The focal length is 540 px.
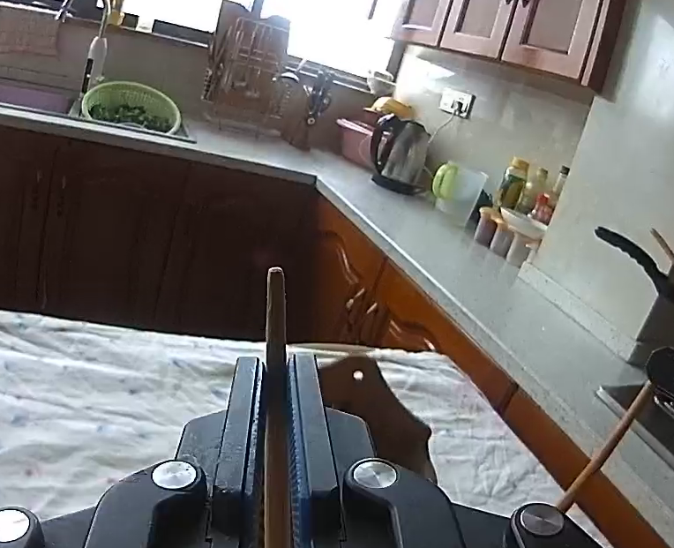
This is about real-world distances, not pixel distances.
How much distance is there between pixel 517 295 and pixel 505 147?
0.708m

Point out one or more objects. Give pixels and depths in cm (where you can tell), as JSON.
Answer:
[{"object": "green colander", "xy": [131, 108], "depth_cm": 153.0}, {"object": "kettle", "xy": [402, 152], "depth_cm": 165.6}, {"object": "wooden chopstick", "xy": [276, 500]}]

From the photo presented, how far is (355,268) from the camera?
128.2 centimetres

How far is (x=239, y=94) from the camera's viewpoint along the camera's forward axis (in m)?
1.706

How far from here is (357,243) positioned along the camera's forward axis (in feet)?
4.222

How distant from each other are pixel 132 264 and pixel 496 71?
1290mm

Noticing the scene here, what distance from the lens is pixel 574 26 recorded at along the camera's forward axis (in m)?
1.065

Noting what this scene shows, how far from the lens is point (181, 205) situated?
141.4 centimetres

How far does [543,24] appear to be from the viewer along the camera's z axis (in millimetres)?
1153

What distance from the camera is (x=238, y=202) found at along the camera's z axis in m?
1.465

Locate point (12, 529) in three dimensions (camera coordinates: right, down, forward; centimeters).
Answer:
(-4.5, 3.8, 6.2)

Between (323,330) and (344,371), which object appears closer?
(344,371)

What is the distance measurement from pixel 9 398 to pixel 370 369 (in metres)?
0.338

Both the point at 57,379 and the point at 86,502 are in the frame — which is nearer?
the point at 86,502

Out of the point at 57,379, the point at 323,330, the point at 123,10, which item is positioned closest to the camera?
the point at 57,379

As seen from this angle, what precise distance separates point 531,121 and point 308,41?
100.6 centimetres

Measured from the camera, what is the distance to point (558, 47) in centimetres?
110.9

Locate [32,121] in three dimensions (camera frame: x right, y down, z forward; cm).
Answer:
(-74.7, -37.2, 115.7)
